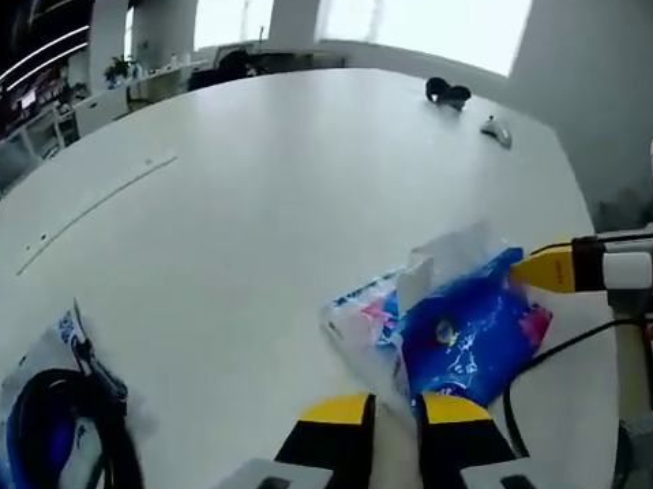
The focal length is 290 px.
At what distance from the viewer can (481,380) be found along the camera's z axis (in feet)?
0.41

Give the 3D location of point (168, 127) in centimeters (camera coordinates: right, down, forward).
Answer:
(-33.9, -24.5, 50.1)

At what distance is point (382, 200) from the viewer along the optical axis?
0.955ft

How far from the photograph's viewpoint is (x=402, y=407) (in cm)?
12.8

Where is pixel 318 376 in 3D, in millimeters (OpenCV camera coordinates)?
(-7, 72, 148)

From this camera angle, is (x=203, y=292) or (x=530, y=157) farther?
(x=530, y=157)

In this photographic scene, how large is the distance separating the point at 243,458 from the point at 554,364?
0.21 meters

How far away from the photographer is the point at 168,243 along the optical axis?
0.758 ft

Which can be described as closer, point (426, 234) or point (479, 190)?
point (426, 234)

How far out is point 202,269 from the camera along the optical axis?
209 millimetres

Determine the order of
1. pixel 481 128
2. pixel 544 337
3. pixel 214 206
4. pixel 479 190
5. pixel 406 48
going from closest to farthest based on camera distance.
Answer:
pixel 544 337 < pixel 214 206 < pixel 479 190 < pixel 481 128 < pixel 406 48

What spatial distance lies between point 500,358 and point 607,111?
2245 mm

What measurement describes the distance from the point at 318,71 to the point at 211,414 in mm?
1384

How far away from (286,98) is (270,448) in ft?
2.33

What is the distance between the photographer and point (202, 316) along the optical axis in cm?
17.6

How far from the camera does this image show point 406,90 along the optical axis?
92.8cm

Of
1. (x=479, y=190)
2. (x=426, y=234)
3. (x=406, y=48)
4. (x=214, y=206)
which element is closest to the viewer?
(x=426, y=234)

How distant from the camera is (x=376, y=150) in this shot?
399 millimetres

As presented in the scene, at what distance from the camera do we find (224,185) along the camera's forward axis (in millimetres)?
305

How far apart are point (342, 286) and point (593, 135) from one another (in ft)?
7.31

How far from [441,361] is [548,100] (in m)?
2.19

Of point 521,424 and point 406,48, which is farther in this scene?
point 406,48

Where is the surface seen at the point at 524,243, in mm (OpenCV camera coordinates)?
(206, -6, 252)
